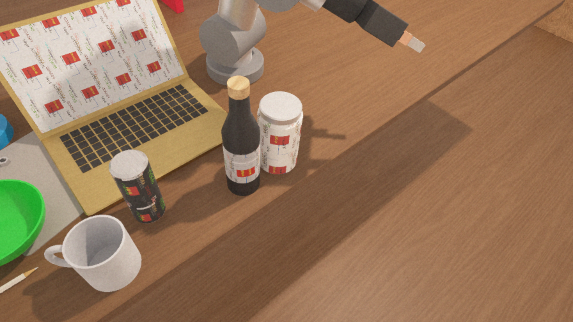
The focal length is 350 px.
In this image, the depth of the jar at <279, 131> is roughly 571 mm.
The distance from the jar at <279, 131> to the laptop at <107, 93> is 395 mm.
For the laptop at <107, 93> versus point <250, 122>, closer to the camera is point <250, 122>.
Out of point <211, 96> and the can at <137, 185>, the one further from the camera is point <211, 96>.
Comparing the bottle at <241, 140> and point <423, 159>, the more distant object is point <423, 159>.
